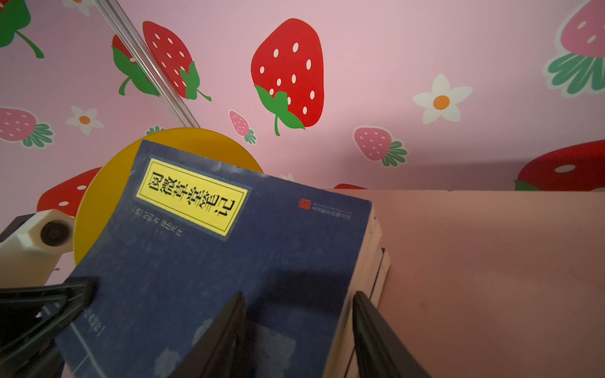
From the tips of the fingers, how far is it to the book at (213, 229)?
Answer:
about 0.064 metres
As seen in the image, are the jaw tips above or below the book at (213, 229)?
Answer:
below
